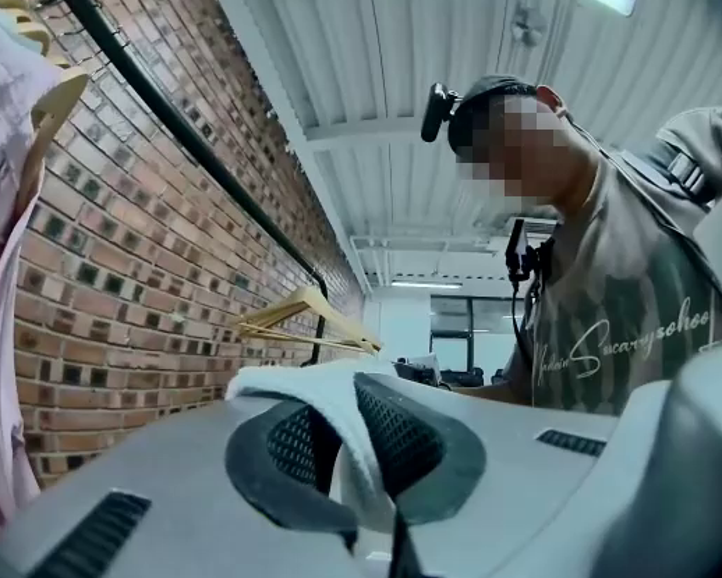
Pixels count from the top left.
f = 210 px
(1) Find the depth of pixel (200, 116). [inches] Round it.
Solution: approx. 19in
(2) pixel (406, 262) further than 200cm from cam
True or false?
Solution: true
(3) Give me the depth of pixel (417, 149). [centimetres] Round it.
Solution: approx. 157cm
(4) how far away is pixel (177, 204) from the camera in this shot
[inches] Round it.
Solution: approx. 19in
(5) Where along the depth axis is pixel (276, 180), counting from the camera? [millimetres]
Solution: approx. 1026mm
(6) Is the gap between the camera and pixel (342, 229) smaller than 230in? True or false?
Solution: true
